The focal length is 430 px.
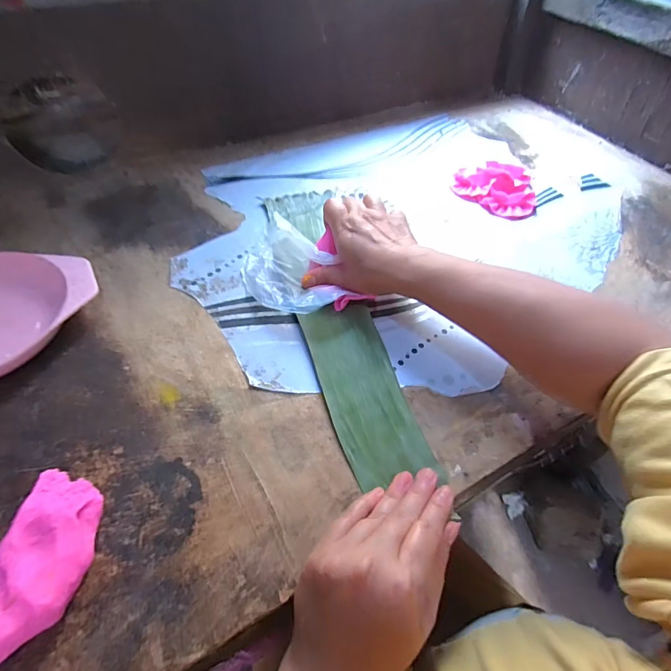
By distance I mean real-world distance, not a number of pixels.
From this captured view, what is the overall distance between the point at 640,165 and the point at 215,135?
0.612 metres

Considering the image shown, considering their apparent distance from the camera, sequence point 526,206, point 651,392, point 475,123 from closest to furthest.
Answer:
point 651,392 < point 526,206 < point 475,123

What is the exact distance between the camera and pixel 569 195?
0.537 meters

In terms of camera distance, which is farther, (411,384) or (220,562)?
(411,384)

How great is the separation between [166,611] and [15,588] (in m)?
0.080

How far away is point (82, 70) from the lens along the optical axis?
19.94 inches

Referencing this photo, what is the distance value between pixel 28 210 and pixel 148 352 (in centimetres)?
26.8

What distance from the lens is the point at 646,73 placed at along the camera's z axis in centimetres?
53.6

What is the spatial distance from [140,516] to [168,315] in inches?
7.08

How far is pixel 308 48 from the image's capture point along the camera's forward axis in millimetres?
557

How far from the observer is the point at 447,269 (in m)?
0.340

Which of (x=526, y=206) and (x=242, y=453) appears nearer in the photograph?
(x=242, y=453)

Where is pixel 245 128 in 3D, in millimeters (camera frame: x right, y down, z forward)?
(-126, -295, 588)

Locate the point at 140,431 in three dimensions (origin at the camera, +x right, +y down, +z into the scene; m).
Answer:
(-0.148, 0.071, 0.344)

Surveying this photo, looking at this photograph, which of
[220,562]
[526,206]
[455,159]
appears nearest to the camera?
[220,562]

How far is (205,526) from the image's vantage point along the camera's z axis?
0.301m

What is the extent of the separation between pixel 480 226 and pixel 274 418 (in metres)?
0.335

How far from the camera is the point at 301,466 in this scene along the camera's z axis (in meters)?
0.326

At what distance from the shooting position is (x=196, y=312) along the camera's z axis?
41.7 cm

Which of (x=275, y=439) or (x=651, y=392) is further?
(x=275, y=439)

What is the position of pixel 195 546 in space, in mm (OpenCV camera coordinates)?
(-89, 134, 293)

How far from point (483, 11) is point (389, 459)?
68.8 cm

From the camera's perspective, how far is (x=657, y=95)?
534mm
